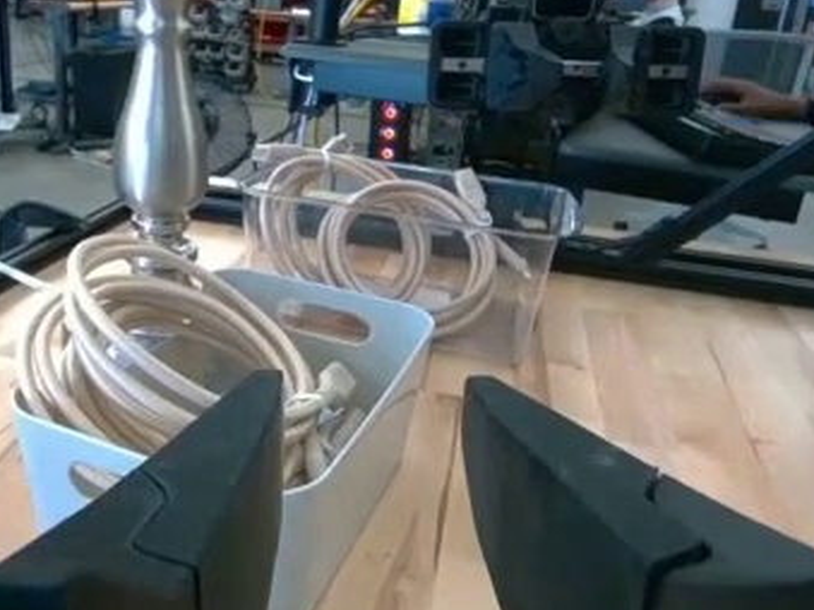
How far sideways must you move the gripper to be aligned with the white bin @ column 327, row 507 (mm)? Answer in a sentence. -> I'd say 2 millimetres to the left.
Along the gripper's pointing direction, how far is the fingertip plane from the white bin @ column 327, row 507 (mm)? Tell me briefly. -> Roughly 150 millimetres ahead of the tips.
